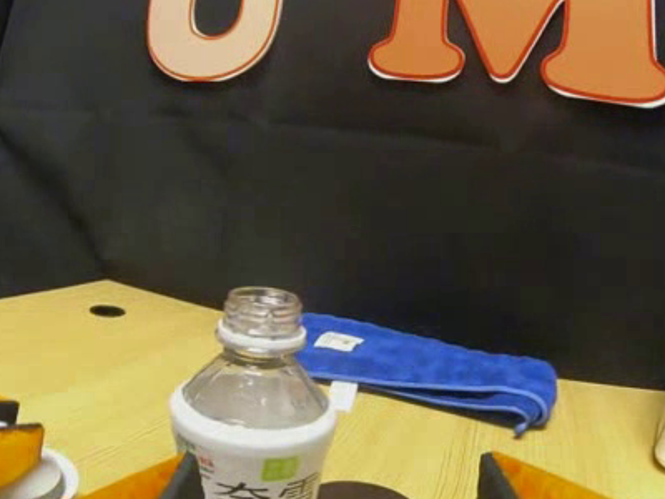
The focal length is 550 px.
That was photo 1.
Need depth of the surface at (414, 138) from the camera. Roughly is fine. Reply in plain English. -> I'd estimate 61 cm.
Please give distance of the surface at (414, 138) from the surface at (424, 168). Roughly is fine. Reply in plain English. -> Looks like 4 cm.
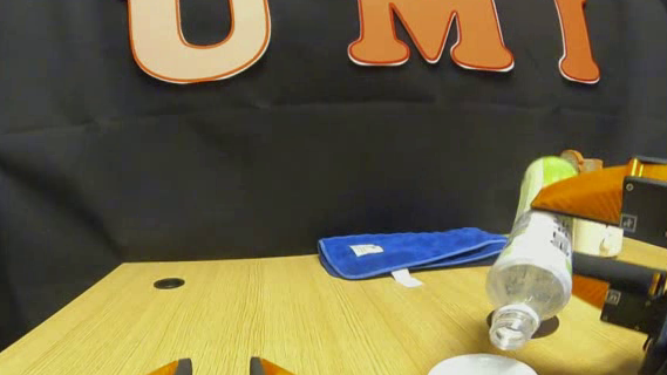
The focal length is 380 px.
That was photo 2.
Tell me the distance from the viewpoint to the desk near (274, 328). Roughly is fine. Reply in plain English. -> Approximately 45 cm.
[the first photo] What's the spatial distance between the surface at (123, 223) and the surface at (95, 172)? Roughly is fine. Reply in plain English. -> That's roughly 12 cm.
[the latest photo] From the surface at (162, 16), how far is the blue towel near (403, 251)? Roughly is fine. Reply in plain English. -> They're about 71 cm apart.
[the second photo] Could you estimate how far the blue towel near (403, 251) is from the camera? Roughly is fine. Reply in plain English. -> Somewhere near 71 cm.
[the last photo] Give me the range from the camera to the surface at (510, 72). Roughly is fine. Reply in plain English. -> Around 74 cm.
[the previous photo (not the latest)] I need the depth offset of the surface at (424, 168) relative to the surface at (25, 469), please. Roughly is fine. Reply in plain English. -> Close to 40 cm.
